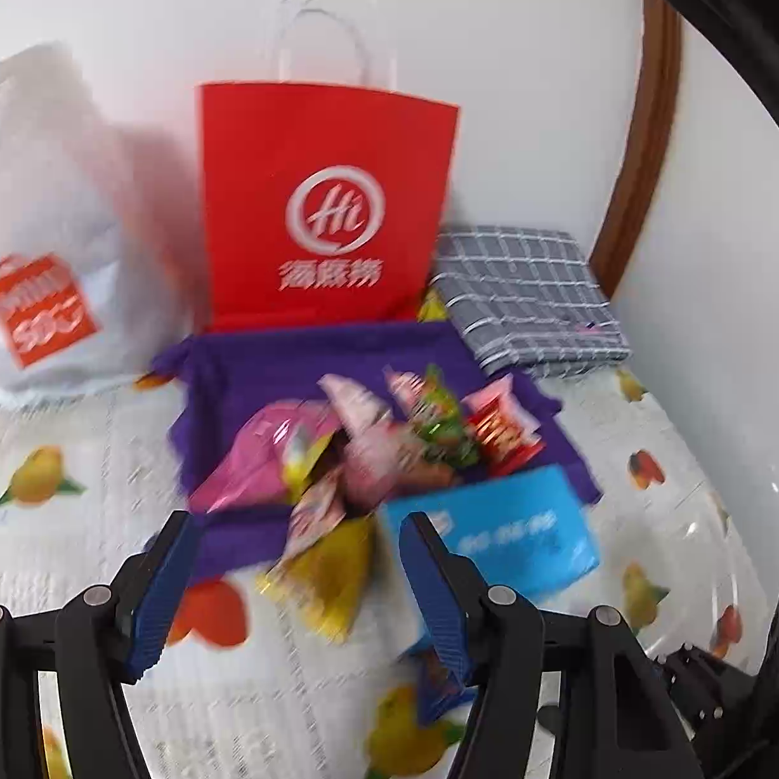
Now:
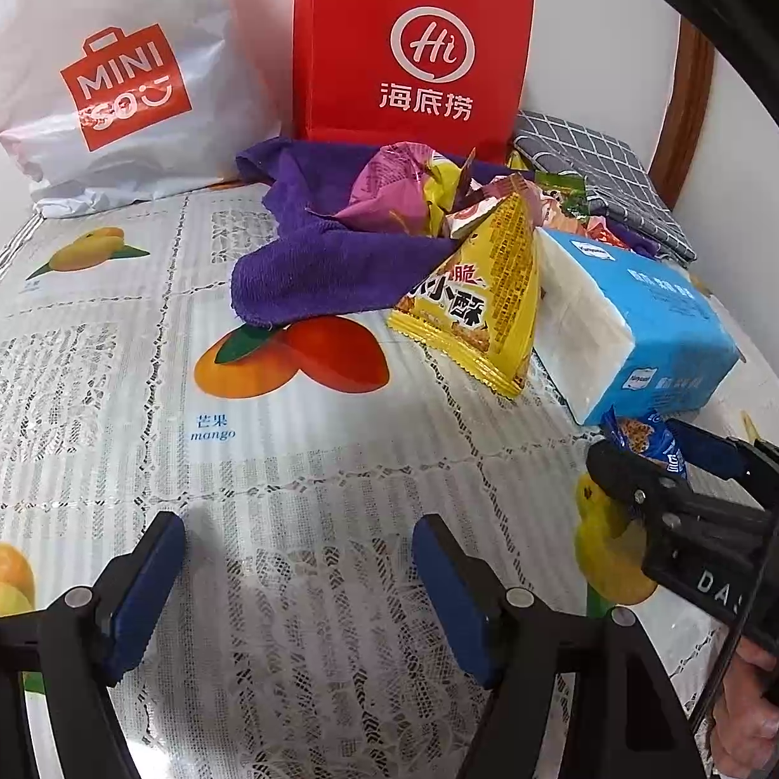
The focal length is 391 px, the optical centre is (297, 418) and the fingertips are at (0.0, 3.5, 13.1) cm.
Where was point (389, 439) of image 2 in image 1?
[241, 680]
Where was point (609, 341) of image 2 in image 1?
[411, 616]
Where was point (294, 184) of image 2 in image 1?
[194, 420]
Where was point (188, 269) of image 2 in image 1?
[115, 517]
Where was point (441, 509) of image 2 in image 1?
[269, 726]
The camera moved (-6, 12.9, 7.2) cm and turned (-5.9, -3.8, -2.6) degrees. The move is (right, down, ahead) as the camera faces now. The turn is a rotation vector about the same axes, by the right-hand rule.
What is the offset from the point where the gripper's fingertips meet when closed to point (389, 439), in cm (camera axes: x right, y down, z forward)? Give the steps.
Same point in image 1: (241, 680)
Lens distortion: too large to triangulate
Depth by eye ≈ 14.2 cm
Right of the camera = (x - centre x) · depth / focal length = (389 - 297) · 14.2 / 391 = 3.3 cm
Down from the camera = (y - centre y) · depth / focal length = (439 - 418) · 14.2 / 391 = 0.8 cm
Offset = (right, down, depth) - fingertips = (3.3, 0.8, 14.2) - (0.0, 3.5, 13.1) = (3.3, -2.7, 1.1) cm
Between the fingers? no
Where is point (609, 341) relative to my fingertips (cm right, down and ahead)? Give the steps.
Same point in image 1: (411, 616)
Lens distortion: too large to triangulate
Depth by eye ≈ 12.2 cm
Right of the camera ≈ 13.0 cm
Down from the camera ≈ -3.2 cm
Offset = (right, down, depth) - fingertips = (13.0, -3.2, 12.2) - (0.0, 3.5, 13.1) = (13.0, -6.7, -0.9) cm
Between the fingers? no
